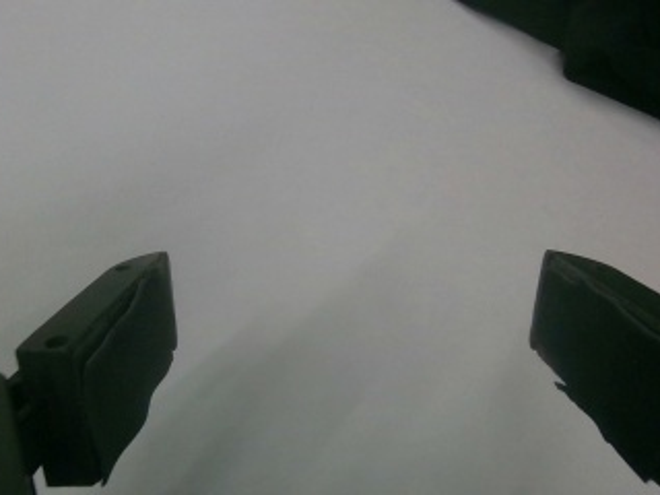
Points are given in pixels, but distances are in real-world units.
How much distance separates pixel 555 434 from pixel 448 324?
0.043 meters

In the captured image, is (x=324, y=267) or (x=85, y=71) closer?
(x=324, y=267)

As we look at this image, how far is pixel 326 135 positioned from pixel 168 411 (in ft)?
0.398

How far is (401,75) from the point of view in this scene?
0.716 ft

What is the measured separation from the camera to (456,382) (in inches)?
5.42

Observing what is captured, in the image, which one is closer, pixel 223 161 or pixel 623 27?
pixel 223 161

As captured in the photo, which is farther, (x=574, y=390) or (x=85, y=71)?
(x=85, y=71)

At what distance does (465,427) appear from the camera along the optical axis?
5.14 inches

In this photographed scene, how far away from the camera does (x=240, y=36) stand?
213 millimetres

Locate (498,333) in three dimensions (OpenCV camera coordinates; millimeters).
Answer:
(55, 28, 150)

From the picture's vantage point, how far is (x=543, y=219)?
18.2 centimetres

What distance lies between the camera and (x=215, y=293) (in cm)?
13.9

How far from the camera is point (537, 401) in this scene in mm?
139

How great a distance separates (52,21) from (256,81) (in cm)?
9.8

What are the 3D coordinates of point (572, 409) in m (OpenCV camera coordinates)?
(0.074, 0.050, 0.140)

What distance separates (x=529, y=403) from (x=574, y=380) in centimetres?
6.1

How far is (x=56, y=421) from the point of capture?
6.2cm

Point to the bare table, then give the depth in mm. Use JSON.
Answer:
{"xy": [232, 155], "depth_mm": 171}
